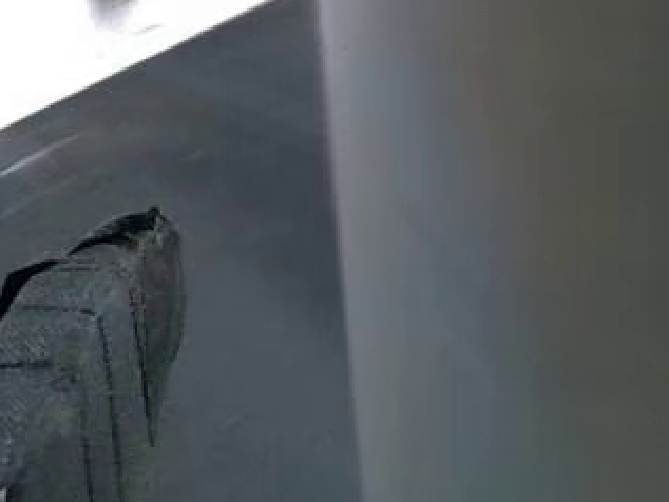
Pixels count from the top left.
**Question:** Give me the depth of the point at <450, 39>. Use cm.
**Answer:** approx. 5.9 cm

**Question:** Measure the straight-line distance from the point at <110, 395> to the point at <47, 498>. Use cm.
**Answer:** approx. 1.2 cm

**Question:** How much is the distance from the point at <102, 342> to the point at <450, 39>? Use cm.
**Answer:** approx. 4.1 cm

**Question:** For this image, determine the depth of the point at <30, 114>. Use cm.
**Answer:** approx. 40.3 cm

